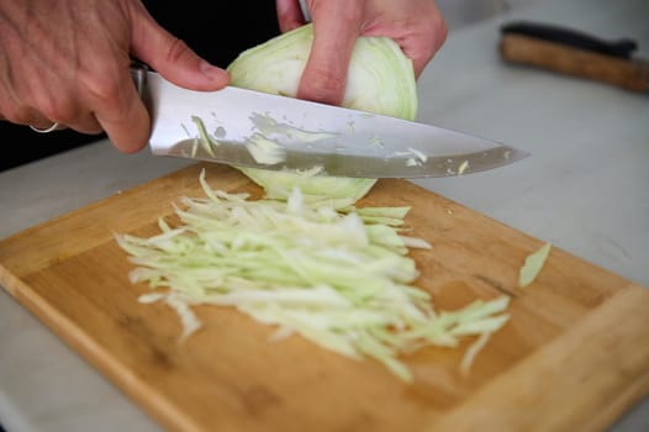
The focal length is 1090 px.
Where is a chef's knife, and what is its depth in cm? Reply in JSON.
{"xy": [306, 135], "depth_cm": 57.6}
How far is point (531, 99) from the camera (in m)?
0.741
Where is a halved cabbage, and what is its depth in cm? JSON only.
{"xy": [363, 93], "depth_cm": 59.5}
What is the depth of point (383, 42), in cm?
60.3
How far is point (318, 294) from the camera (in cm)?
49.0
